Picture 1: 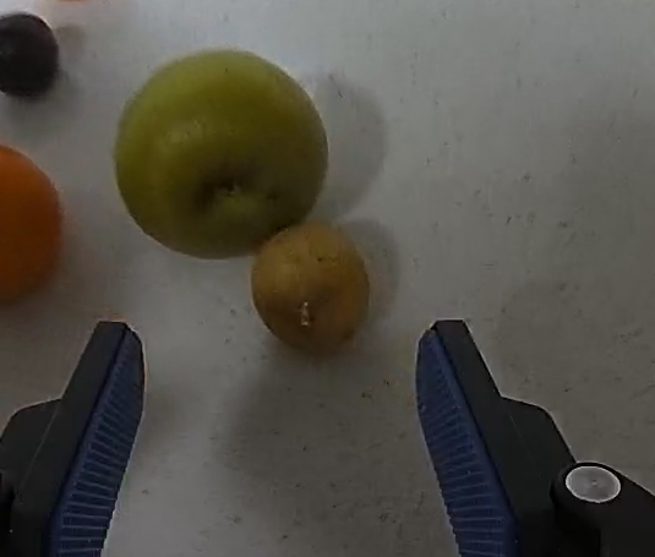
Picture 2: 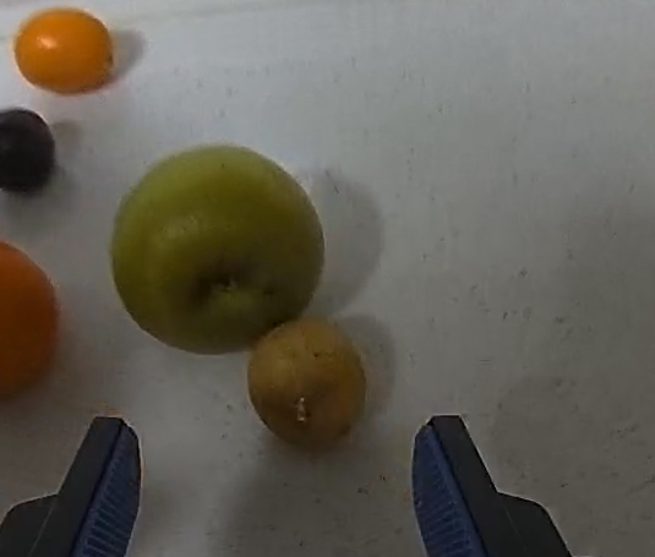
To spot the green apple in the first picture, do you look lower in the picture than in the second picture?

no

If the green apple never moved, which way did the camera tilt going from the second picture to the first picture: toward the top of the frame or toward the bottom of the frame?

toward the bottom of the frame

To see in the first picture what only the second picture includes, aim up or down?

up

